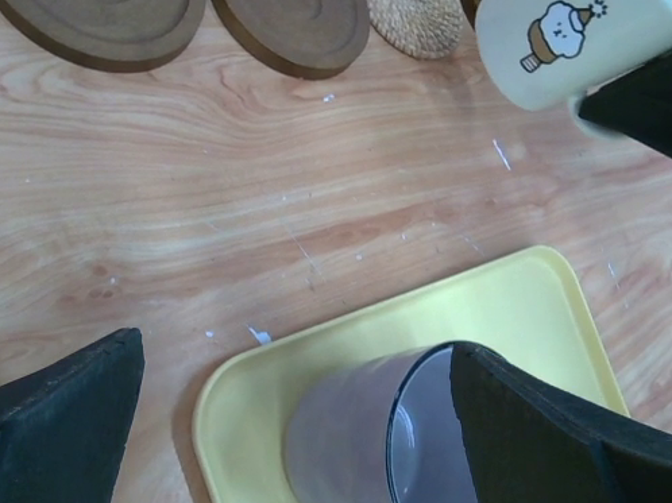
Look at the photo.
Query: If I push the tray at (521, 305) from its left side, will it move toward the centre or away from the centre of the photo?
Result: away from the centre
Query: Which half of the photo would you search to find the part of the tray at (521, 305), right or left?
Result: right
